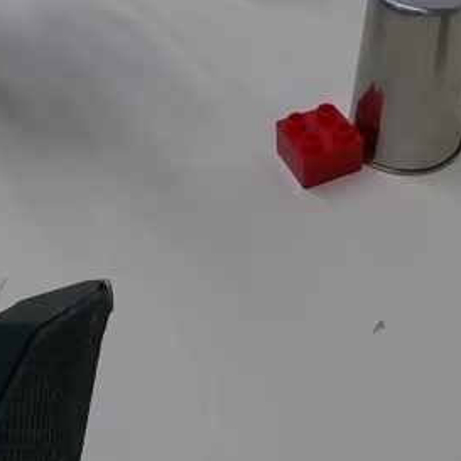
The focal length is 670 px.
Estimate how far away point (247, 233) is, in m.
0.288
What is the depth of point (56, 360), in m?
0.079
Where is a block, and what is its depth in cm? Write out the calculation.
Pixel: (319, 146)
Edges: (281, 158), (357, 130)
Span in pixels = sqrt((357 - 281)**2 + (158 - 130)**2) = 81 px
True span ~ 3.8 cm
Distance from the camera = focal length * true span / span in pixels = 670 * 3.8 / 81 = 31.4 cm
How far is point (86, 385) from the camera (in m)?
0.092
